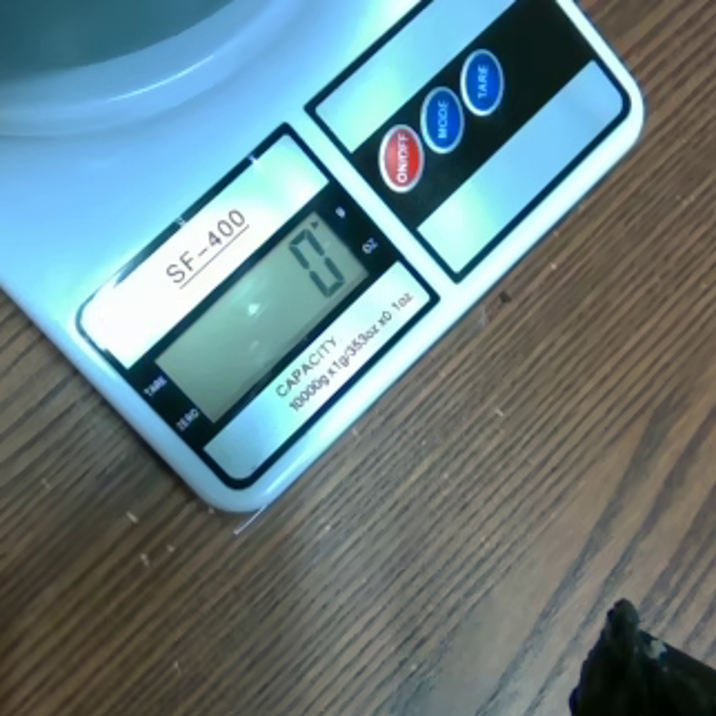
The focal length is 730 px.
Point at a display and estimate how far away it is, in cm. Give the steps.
Pixel: (281, 299)
Opposite edges: (186, 389), (341, 243)
Apparent size = sqrt((341 - 186)^2 + (389 - 243)^2) = 213 px
Actual size: about 5.0 cm
Distance = focal length * actual size / apparent size = 730 * 5.0 / 213 = 17.1 cm
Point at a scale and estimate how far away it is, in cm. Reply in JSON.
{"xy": [245, 199], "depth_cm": 16.5}
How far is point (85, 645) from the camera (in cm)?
17.4
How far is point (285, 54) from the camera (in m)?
0.166
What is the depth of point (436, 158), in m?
0.172
